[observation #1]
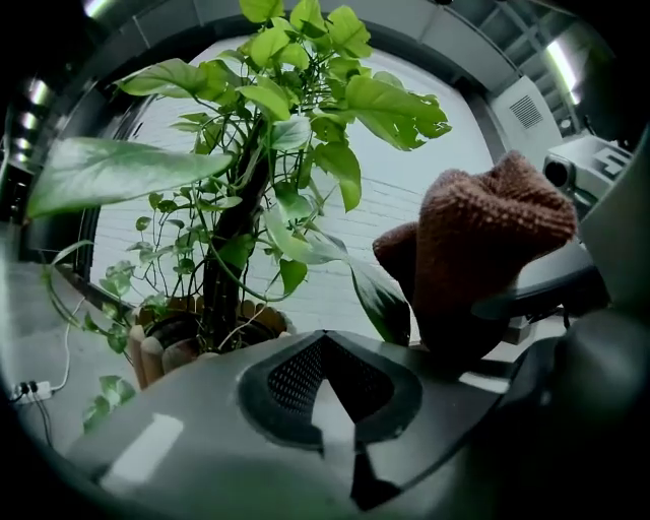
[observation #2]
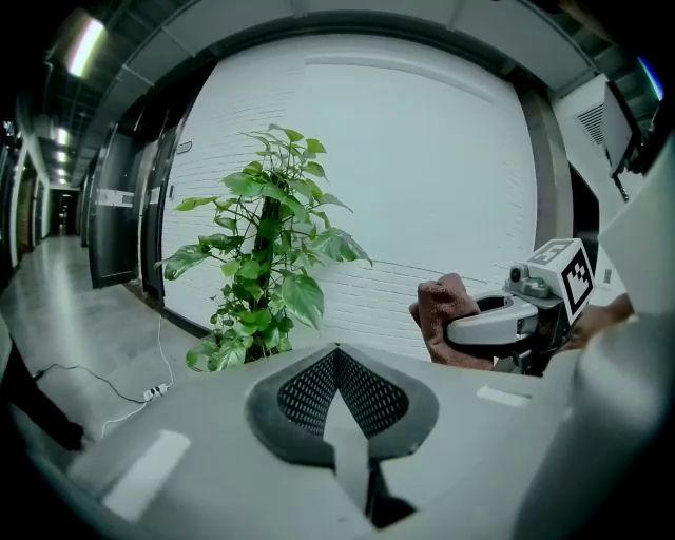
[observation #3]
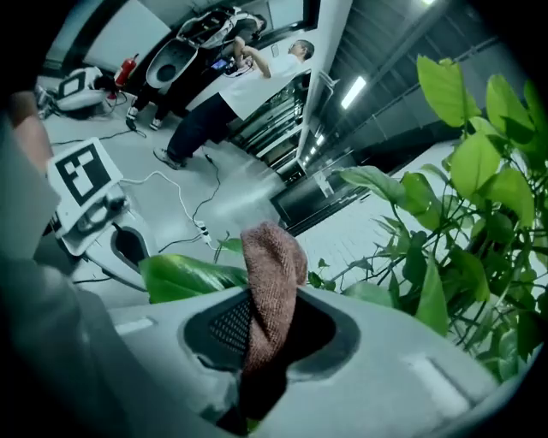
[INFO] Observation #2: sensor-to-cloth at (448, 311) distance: 14.1 cm
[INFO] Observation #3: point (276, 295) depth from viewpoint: 7.1 cm
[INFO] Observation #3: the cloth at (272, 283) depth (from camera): 7.5 cm
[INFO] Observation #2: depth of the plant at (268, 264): 62.0 cm
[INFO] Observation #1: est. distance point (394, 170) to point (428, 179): 25.9 cm
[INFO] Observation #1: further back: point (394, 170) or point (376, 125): point (394, 170)
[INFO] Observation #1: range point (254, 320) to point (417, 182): 108.5 cm
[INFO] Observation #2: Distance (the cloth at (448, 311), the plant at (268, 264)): 62.6 cm
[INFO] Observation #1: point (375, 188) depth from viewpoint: 74.6 cm
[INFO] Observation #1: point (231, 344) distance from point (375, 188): 87.3 cm
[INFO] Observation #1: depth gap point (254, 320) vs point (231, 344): 14.4 cm
